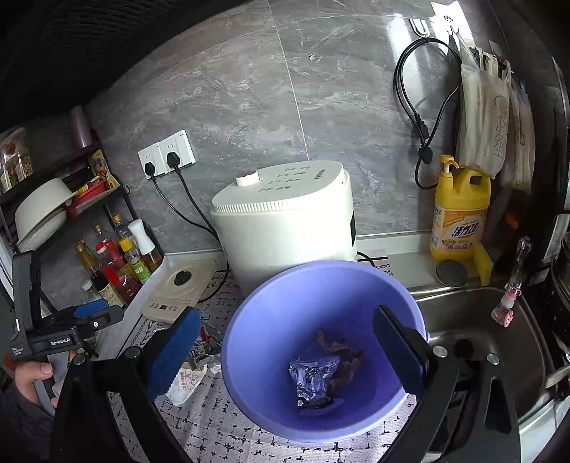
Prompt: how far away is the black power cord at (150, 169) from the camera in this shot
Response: The camera is 47.5 cm from the black power cord at (150, 169).

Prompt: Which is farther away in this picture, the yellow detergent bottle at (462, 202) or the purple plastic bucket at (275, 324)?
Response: The yellow detergent bottle sits farther back.

